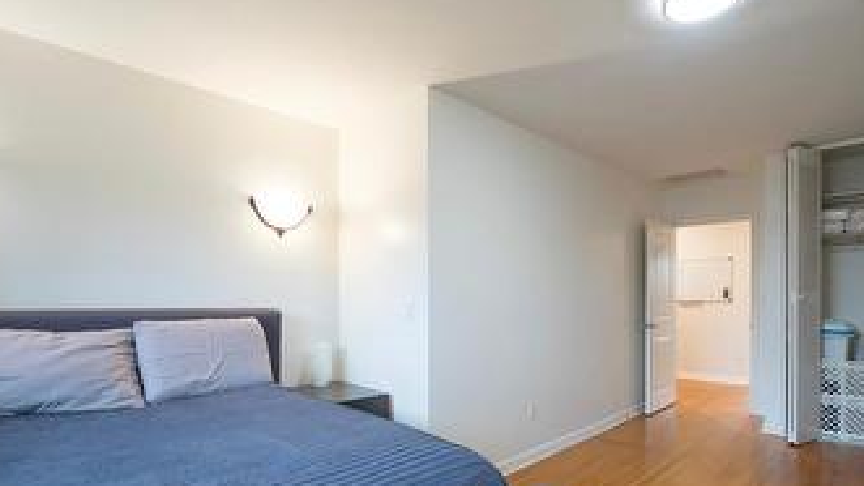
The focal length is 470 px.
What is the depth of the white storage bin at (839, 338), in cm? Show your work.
Edge pixels: (838, 320), (838, 362)
Real span ~ 34.7 cm
Span in pixels = 362 - 320 = 42 px
Distance = focal length * real span / span in pixels = 470 * 34.7 / 42 = 388.3 cm
